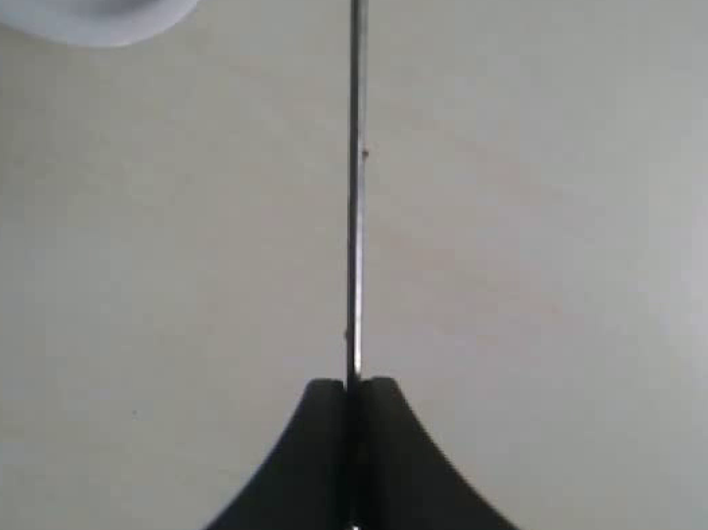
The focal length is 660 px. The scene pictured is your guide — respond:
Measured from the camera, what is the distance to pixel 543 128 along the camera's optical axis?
0.601 ft

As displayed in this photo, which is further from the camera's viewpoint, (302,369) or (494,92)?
(302,369)

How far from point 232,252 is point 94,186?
4.0 centimetres

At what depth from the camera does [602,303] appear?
0.209m

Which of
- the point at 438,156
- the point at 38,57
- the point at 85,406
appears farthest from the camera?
the point at 85,406

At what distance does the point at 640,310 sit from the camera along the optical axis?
0.696ft

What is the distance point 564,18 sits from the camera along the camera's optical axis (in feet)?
0.563

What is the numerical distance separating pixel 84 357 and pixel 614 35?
17.3 centimetres

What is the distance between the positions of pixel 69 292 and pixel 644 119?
0.168 m

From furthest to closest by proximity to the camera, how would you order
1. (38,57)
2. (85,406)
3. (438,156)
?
(85,406), (438,156), (38,57)

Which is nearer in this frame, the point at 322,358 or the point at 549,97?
the point at 549,97

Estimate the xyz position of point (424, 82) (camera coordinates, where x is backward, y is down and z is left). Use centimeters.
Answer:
(-17.4, -4.8, -1.9)

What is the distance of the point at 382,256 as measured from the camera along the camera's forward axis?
7.64 inches

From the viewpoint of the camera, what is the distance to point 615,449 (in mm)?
235

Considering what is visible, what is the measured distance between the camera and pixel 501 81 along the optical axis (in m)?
0.176

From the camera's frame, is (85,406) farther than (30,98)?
Yes

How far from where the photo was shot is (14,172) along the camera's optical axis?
0.565ft

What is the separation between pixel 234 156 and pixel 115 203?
35 millimetres

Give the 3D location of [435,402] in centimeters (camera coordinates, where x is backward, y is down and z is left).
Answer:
(-21.8, 4.5, -2.6)

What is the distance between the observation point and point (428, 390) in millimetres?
216

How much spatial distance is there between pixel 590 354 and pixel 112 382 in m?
0.150

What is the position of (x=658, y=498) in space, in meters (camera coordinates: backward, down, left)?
(-0.247, 0.085, -0.110)

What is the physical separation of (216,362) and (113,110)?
0.260 feet
